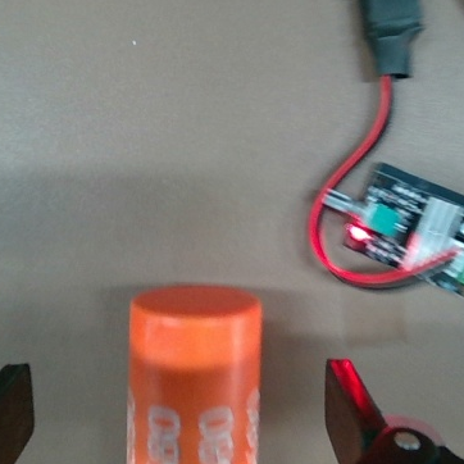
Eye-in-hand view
My fingers reach the small circuit board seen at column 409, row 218 once I move 3.3 inches right, 1.9 inches up and 0.9 inches forward.
